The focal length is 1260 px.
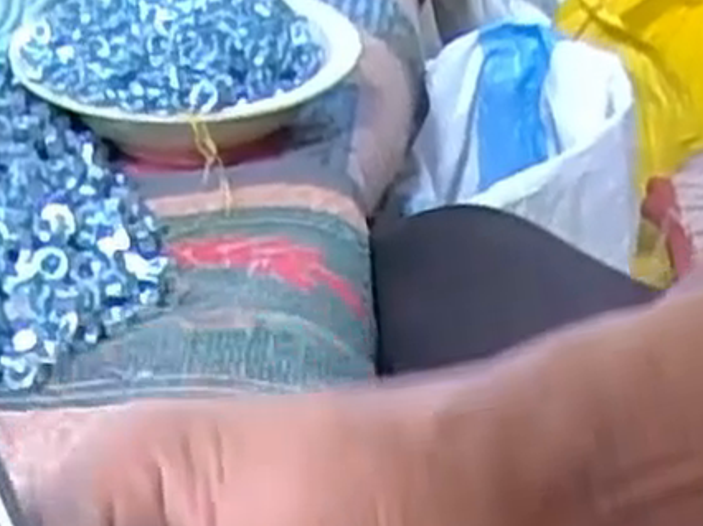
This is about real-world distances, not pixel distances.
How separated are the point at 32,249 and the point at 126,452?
0.821ft

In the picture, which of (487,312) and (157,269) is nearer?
(157,269)

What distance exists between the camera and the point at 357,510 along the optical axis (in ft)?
0.788

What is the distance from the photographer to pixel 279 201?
557 millimetres

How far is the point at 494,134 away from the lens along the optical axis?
1.029 m

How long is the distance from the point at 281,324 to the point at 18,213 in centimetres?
11.6

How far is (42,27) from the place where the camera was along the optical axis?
630 millimetres

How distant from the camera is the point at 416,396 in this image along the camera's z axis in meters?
0.274

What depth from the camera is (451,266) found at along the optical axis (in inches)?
23.05

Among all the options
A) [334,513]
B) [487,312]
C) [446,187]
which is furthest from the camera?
[446,187]

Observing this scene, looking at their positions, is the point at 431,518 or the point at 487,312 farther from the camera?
the point at 487,312

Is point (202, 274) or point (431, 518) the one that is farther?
point (202, 274)

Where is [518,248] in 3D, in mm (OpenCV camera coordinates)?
(78, -7, 586)

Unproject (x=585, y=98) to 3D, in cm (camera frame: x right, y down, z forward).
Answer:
(18.9, -13.4, 101.7)

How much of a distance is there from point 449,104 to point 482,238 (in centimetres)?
43.2

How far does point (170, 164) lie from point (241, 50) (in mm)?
67

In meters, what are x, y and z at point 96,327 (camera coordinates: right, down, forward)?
(-0.094, 0.024, 0.468)

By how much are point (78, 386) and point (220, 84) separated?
0.618 feet

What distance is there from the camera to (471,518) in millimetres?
254

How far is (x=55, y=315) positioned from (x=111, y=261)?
0.124 ft

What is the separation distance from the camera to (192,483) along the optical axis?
248mm

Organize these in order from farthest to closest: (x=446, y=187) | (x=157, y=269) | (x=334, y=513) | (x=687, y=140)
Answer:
(x=687, y=140)
(x=446, y=187)
(x=157, y=269)
(x=334, y=513)

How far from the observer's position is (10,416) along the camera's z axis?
436mm
